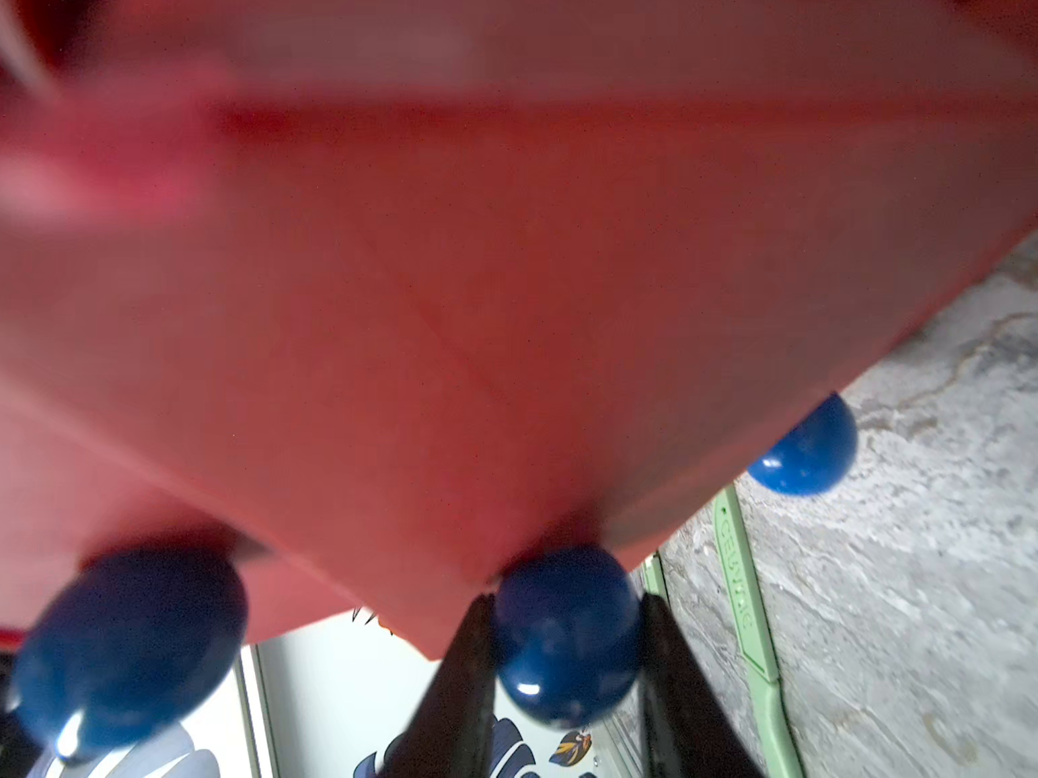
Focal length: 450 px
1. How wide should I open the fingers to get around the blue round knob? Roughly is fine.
Side to side, the width of the blue round knob is about 1in.
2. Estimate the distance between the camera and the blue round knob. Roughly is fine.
Judging by eye, the blue round knob is 3in from the camera.
